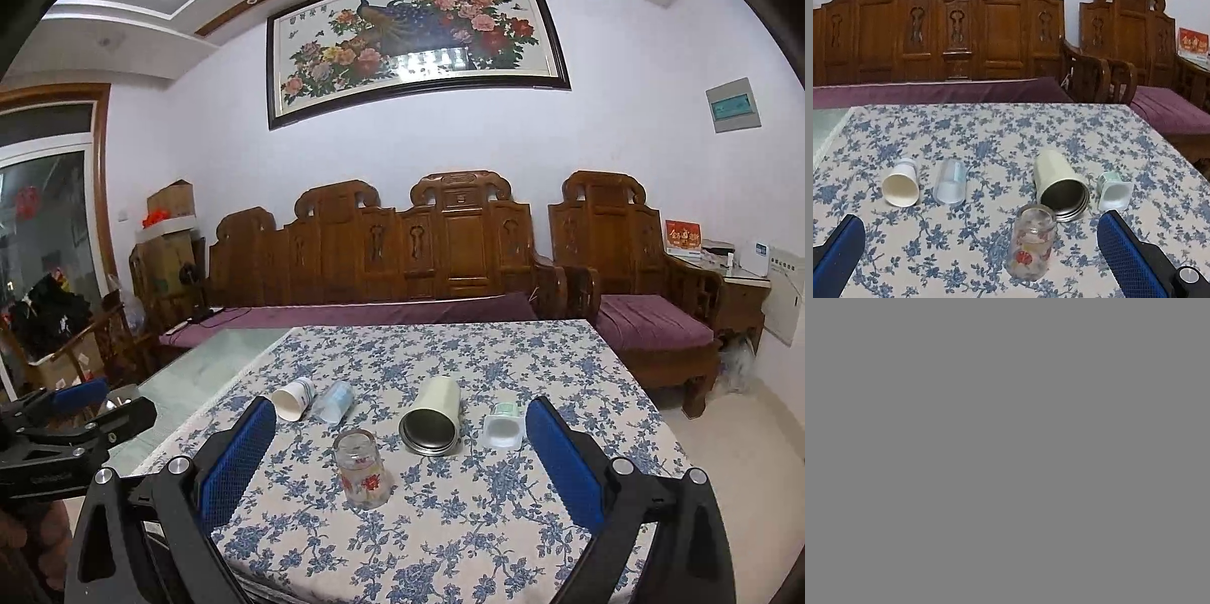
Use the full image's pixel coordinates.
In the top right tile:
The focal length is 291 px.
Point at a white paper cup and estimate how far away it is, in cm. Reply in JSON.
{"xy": [902, 184], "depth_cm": 50.4}
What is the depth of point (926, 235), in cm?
45.4
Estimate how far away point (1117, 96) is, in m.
1.188
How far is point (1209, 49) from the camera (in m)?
1.539
